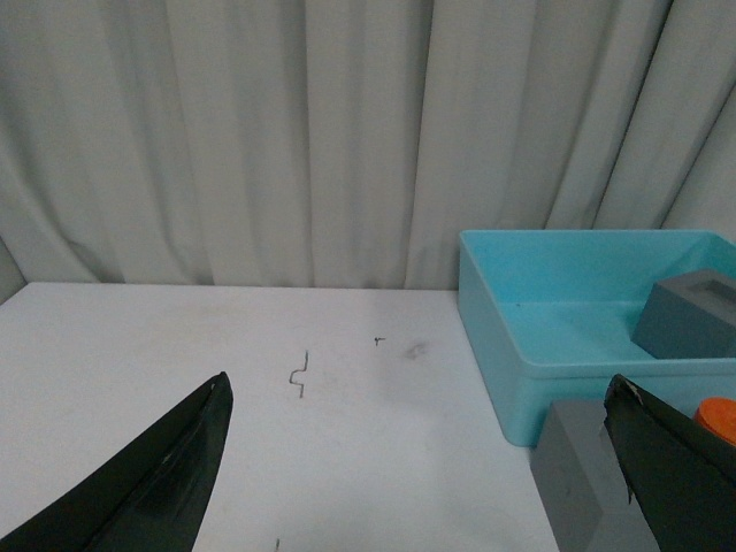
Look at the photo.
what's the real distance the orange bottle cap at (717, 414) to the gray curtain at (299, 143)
~0.437 meters
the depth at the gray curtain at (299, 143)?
~0.492 meters
